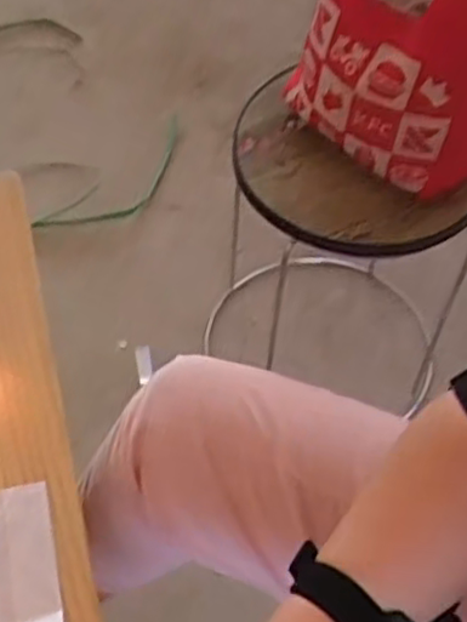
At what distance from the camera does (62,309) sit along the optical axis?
1227 mm

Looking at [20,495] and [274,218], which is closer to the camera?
[20,495]

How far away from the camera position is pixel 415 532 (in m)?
0.422

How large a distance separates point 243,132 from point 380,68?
0.197 m

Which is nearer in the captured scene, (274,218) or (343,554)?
(343,554)

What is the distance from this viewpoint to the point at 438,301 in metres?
1.171

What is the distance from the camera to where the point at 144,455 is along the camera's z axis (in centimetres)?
57.8

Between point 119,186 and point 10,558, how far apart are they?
0.990 meters

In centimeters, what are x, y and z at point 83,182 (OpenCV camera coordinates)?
(-26.7, -22.2, 145.5)

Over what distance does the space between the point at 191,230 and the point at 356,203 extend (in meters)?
0.541

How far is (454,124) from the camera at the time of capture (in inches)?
31.37

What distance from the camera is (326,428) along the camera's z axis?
1.849 feet

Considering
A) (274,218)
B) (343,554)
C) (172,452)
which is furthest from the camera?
(274,218)

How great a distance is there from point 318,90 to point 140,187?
70.7 cm

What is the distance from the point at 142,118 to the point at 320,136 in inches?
29.87

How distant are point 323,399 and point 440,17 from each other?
0.340 meters

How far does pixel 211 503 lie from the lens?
0.561m

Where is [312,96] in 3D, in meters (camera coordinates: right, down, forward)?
(0.079, -0.216, 0.870)

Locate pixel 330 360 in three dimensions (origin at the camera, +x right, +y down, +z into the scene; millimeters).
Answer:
(147, 79, 1241)

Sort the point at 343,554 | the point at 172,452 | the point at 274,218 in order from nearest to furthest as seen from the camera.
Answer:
the point at 343,554
the point at 172,452
the point at 274,218

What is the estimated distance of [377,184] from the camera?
0.860 metres

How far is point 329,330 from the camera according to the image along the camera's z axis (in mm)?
1252
